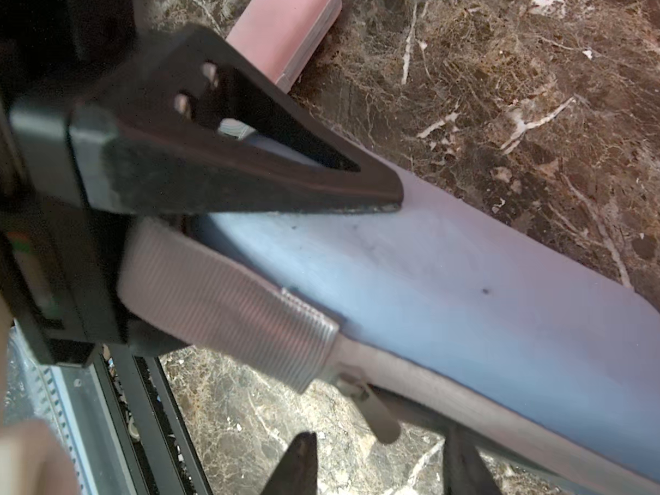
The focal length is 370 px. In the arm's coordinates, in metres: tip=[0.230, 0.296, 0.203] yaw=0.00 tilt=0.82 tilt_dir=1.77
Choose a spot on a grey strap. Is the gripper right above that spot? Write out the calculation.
Grey strap: at (183, 288)
Spot straight below the gripper: (379, 447)
Offset right in the picture ≈ -0.042 m
Offset up in the picture ≈ 0.036 m
Picture right, in the arm's axes = (cos(yaw), sin(yaw)) = (cos(0.00), sin(0.00)) = (1.000, 0.000)
Picture up, in the arm's axes = (-sin(yaw), cos(yaw)) = (0.000, 1.000)
Move = offset right × picture right + offset up × picture up = -0.042 × (1.000, 0.000) + 0.036 × (0.000, 1.000) = (-0.042, 0.036) m
Target = tip + move = (0.230, 0.296) + (-0.042, 0.036) = (0.188, 0.332) m
Length of the move = √((-0.042)² + 0.036²) = 0.055 m
Lined up (within 0.02 m)? 0.055 ≥ 0.02, so no
